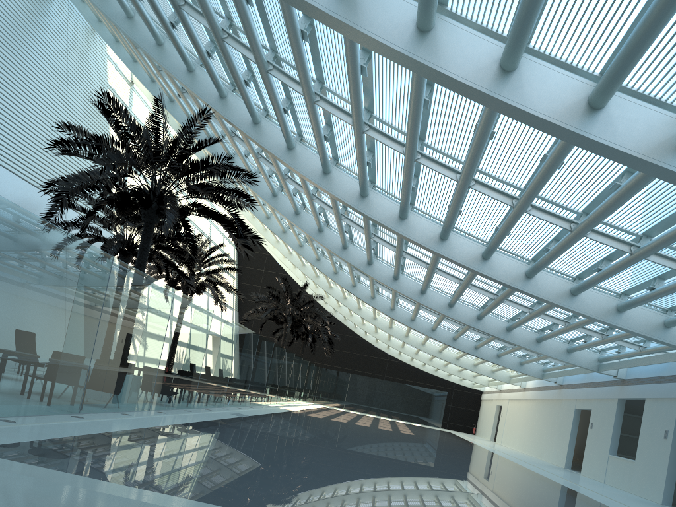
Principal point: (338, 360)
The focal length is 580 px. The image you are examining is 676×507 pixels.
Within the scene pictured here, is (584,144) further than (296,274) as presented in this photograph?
No

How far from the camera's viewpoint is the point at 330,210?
1543 cm

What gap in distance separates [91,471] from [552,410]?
22024mm

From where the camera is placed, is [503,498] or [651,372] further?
[651,372]

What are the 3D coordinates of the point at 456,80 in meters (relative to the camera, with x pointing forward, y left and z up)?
(5.88, -1.21, 2.86)

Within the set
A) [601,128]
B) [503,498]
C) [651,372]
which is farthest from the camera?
[651,372]

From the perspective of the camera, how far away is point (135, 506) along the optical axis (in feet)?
14.6

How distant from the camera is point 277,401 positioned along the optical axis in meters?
27.0

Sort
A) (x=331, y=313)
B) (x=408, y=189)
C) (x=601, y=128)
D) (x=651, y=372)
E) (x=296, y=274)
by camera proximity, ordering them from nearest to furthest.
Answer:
(x=601, y=128)
(x=408, y=189)
(x=651, y=372)
(x=296, y=274)
(x=331, y=313)

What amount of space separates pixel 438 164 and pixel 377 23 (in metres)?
3.37

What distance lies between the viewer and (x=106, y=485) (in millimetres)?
5077

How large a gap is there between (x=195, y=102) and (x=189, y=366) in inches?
277

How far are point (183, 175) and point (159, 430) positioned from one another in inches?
240

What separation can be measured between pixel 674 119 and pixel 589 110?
32.0 inches

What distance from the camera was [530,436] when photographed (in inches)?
1063

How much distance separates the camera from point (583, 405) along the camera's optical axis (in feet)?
67.6

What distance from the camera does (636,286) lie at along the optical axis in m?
11.0

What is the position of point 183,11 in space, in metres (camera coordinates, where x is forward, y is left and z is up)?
(9.80, 2.64, 5.94)

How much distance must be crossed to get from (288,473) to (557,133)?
204 inches

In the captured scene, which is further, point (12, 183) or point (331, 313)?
point (331, 313)

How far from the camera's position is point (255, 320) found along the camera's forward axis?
4373 cm

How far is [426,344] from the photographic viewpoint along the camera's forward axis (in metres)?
30.0

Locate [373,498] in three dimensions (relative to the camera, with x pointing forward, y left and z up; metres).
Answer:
(7.18, -0.44, -1.71)
